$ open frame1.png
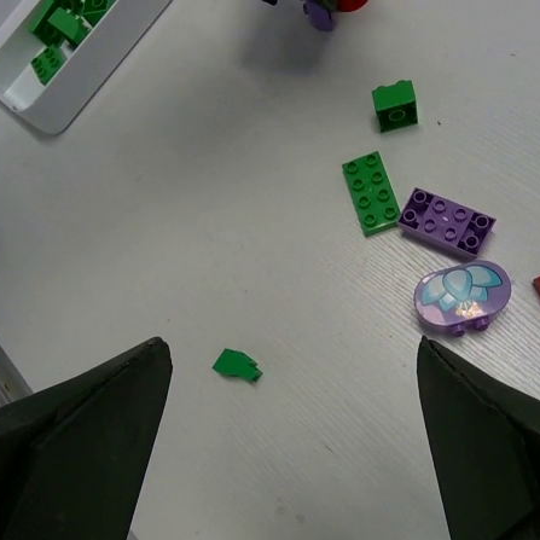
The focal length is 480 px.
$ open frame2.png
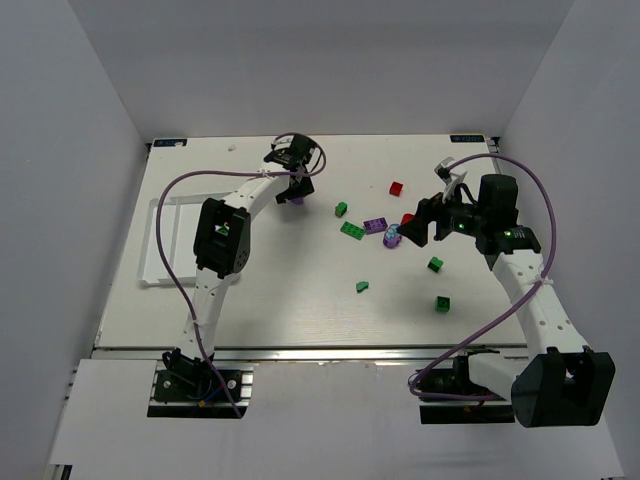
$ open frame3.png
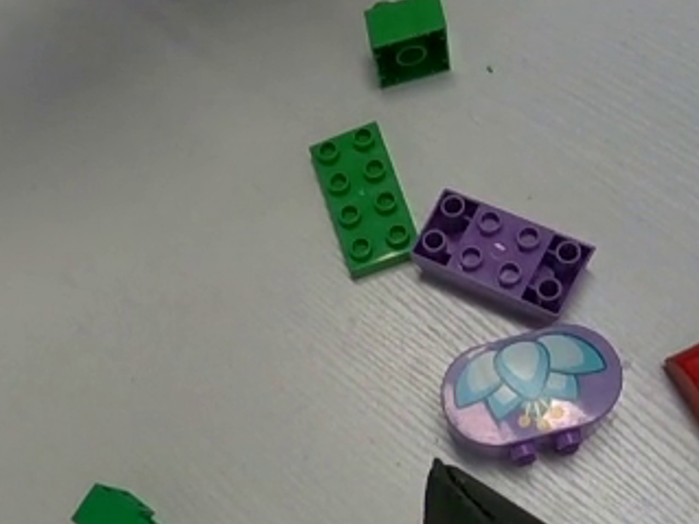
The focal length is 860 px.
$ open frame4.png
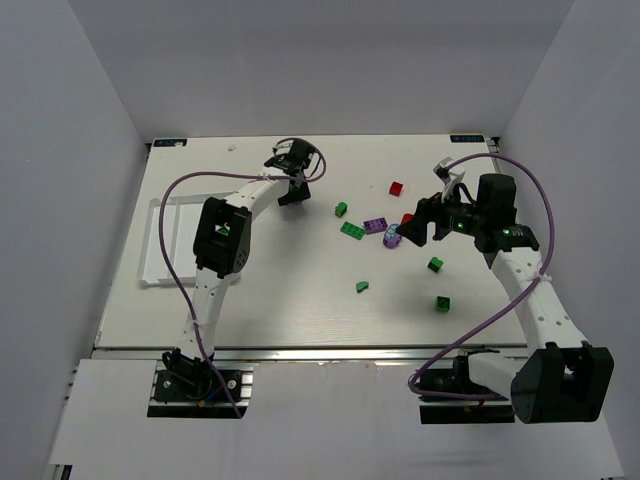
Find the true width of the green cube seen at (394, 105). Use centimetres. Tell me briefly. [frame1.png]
Something like 3.2cm.
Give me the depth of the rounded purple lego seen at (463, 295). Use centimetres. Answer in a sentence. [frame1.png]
Its depth is about 31.4cm.
